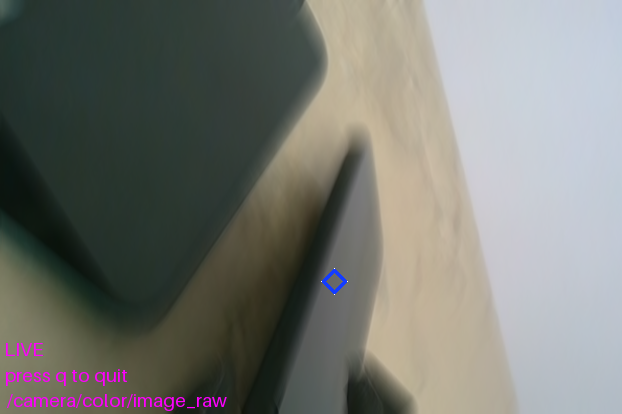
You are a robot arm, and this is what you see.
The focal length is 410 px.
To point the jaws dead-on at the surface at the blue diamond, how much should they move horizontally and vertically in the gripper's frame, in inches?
Go 0.5 in to the right and 0.2 in up.

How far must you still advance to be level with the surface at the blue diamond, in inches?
1.5 in along the approach axis.

